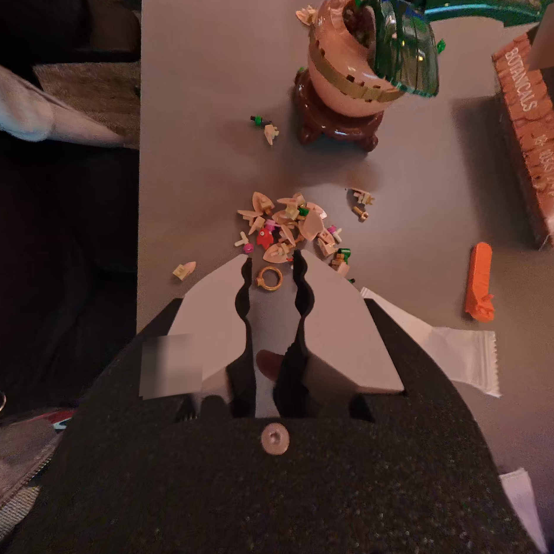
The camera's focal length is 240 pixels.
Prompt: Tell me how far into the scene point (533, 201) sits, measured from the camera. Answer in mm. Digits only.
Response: 207

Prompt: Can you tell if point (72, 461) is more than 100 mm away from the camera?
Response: no

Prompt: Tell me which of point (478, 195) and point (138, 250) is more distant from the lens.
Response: point (478, 195)

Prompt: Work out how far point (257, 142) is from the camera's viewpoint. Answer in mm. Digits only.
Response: 204

